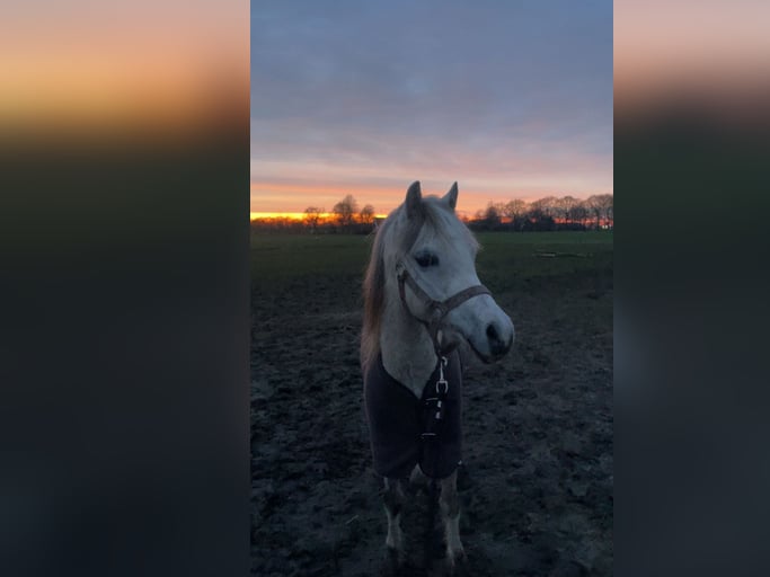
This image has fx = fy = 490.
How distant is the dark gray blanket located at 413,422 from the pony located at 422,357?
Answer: About 0.26 metres apart.
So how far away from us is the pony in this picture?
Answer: Roughly 1.94 metres from the viewpoint.
